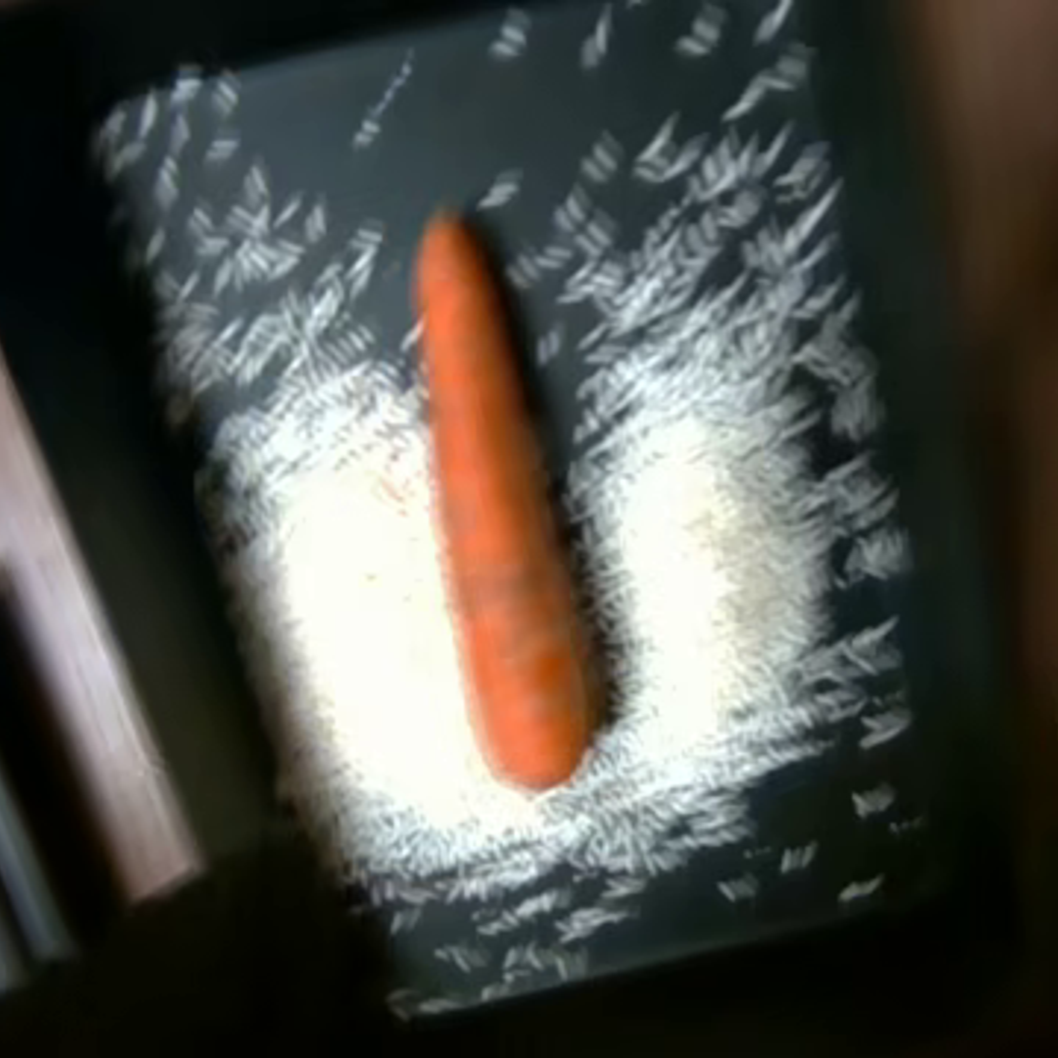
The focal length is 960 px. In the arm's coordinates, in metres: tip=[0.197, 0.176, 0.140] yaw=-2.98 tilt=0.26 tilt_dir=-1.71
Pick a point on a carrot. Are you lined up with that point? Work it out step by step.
Carrot: at (504, 559)
Spot straight below the gripper: (617, 541)
Error right in the picture ≈ -0.027 m
Error up in the picture ≈ 0.000 m
Picture right, in the arm's axes = (cos(yaw), sin(yaw)) = (cos(-2.98), sin(-2.98)) = (-0.987, -0.161)
Picture up, in the arm's axes = (-sin(yaw), cos(yaw)) = (0.161, -0.987)
Move = error right × picture right + error up × picture up = -0.027 × (-0.987, -0.161) + 0.000 × (0.161, -0.987) = (0.027, 0.004) m
Goal = tip + move = (0.197, 0.176) + (0.027, 0.004) = (0.224, 0.180) m
Distance to move = √(0.027² + 0.004²) = 0.027 m
Lined up (within 0.02 m)? 0.027 ≥ 0.02, so no
